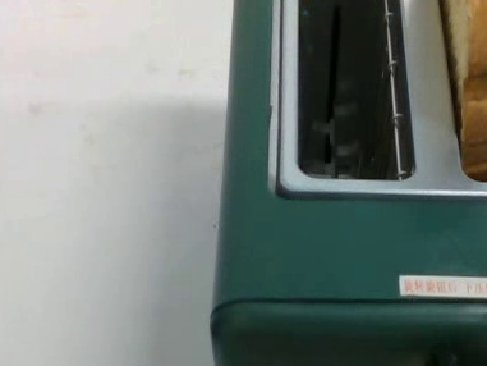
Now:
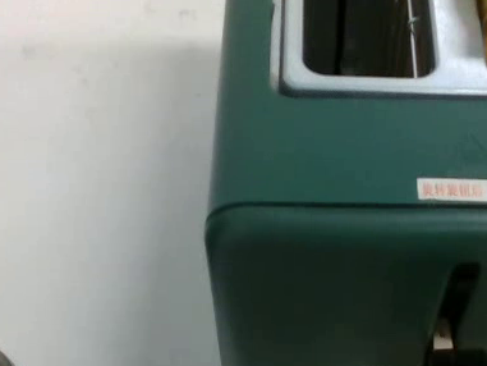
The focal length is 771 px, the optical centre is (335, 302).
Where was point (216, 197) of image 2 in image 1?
[221, 294]
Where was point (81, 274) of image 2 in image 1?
[87, 328]
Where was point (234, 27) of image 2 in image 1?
[236, 130]
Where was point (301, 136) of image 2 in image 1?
[296, 236]
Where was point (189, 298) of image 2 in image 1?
[190, 350]
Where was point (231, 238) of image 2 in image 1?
[235, 330]
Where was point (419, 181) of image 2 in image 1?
[401, 278]
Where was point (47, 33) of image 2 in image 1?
[53, 93]
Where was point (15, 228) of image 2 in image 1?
[25, 283]
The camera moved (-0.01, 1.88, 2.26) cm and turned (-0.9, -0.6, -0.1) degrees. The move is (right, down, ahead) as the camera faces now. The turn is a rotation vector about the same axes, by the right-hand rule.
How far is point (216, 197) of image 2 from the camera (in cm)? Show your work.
In image 1: (221, 294)
Lens distortion: small
Without the rotation = (221, 294) rotated by (0.9, 0.6, 0.1) degrees = (229, 282)
Disparity in y = 282 − 197 = 85 px
Pixels from centre = 282 − 302 = -20 px
Depth = (focal length × move down − pixels from centre × move ahead) ÷ disparity = (771 × 1.88 − (-20) × 2.26) ÷ 85 = (1449.48 − (-45.2)) ÷ 85 = 1494.68 ÷ 85 = 17.6 cm
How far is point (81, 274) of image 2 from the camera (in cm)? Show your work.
In image 1: (87, 328)
Lens distortion: small
Without the rotation = (87, 328) rotated by (0.9, 0.6, 0.1) degrees = (96, 315)
Disparity in y = 315 − 274 = 41 px
Pixels from centre = 315 − 302 = 13 px
Depth = (focal length × move down − pixels from centre × move ahead) ÷ disparity = (771 × 1.88 − 13 × 2.26) ÷ 41 = (1449.48 − 29.38) ÷ 41 = 1420.1 ÷ 41 = 34.6 cm
